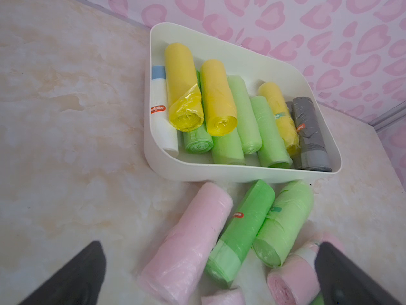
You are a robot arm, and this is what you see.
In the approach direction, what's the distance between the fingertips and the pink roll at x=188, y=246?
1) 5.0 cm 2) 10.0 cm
2
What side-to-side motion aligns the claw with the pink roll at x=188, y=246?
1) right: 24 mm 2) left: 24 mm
2
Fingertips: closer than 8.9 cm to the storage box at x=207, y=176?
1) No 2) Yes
1
